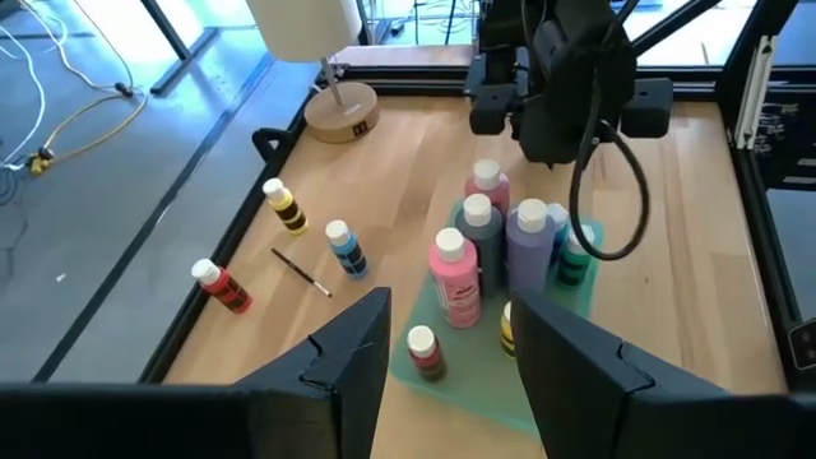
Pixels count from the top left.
**Question:** Which lateral direction increases the gripper's distance from the pink bottle near <451, 256>?
1) right 2) left
**Answer:** 2

**Question:** Left or right: which lateral move takes the gripper away from the purple bottle near <531, 225>?
1) right 2) left
**Answer:** 2

